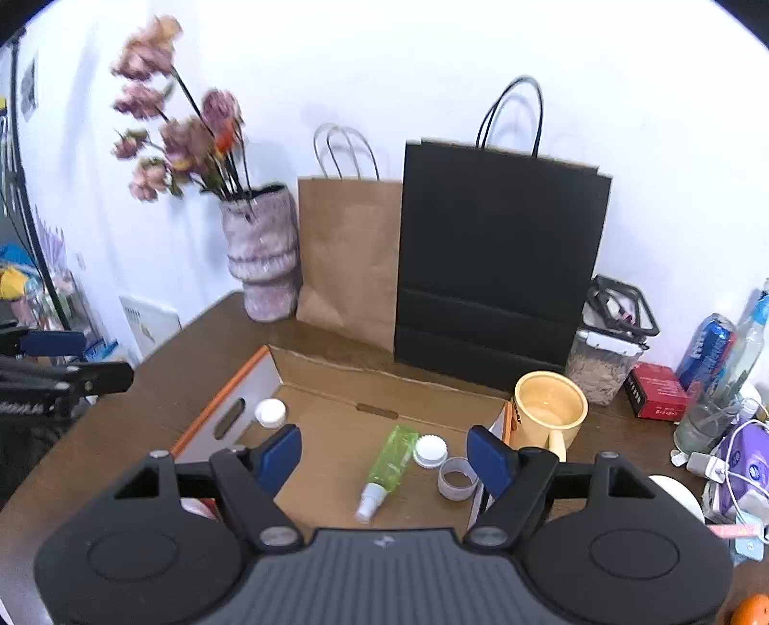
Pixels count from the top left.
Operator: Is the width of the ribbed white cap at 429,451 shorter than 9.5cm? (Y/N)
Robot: Y
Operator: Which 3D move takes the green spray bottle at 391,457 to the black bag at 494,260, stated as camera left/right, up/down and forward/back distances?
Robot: right 12.9cm / up 23.3cm / forward 2.9cm
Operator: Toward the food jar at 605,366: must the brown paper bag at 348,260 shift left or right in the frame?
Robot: right
